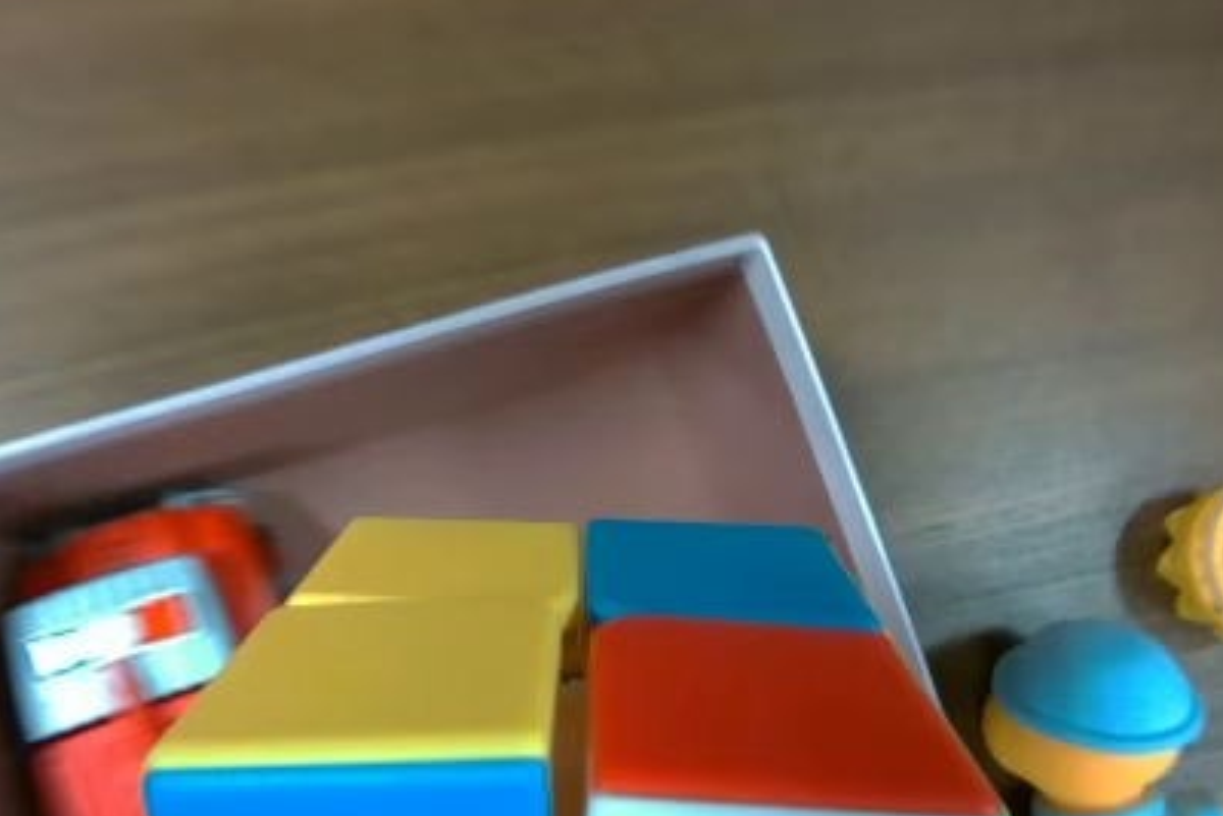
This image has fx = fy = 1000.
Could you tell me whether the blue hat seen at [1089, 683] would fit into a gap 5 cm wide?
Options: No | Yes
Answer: Yes
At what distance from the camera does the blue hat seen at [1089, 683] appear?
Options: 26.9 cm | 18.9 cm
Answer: 26.9 cm
